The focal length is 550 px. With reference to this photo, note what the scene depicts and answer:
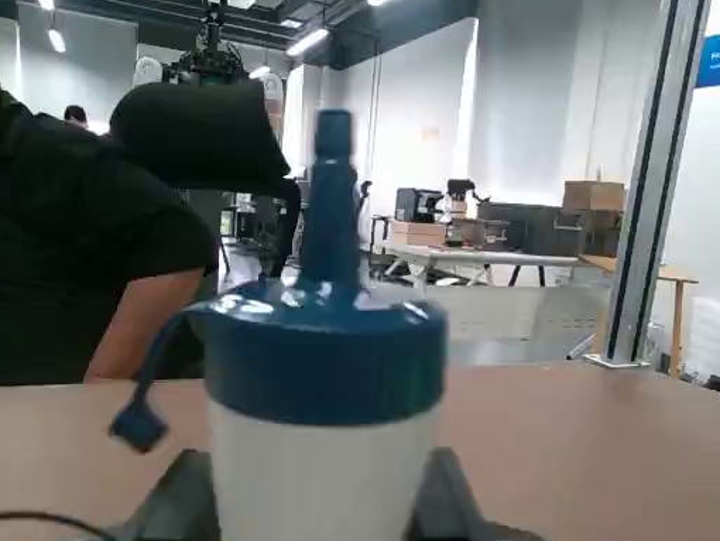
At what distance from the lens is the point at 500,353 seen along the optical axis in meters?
3.284

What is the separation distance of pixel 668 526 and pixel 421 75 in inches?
243.94

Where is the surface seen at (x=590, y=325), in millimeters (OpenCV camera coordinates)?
(1272, 305, 3007)

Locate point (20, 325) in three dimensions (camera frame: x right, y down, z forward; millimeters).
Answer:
(-459, 75, 724)

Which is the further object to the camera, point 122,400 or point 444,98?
point 444,98

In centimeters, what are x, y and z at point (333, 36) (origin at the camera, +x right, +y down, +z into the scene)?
(-30.4, -271.5, 643.1)

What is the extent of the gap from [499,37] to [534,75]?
712 mm

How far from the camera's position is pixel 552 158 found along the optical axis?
472.0 centimetres

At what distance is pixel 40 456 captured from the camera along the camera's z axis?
1.112 feet

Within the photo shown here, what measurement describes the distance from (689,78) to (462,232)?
5.985ft

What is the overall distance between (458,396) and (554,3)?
5.145 meters

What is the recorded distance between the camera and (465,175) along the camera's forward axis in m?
5.621

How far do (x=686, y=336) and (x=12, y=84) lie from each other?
677.4 cm

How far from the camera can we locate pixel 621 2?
417.9cm

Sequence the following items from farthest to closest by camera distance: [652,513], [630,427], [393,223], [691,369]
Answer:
[691,369] → [393,223] → [630,427] → [652,513]

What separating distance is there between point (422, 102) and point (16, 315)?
5.766 meters

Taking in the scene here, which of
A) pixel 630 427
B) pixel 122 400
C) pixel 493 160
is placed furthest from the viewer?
pixel 493 160

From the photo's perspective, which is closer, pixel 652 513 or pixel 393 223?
pixel 652 513

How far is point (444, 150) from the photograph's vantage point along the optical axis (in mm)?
5826

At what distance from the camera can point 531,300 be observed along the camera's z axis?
2568 millimetres

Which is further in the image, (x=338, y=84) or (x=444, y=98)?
(x=338, y=84)

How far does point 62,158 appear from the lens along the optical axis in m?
0.714

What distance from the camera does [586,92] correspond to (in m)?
4.433
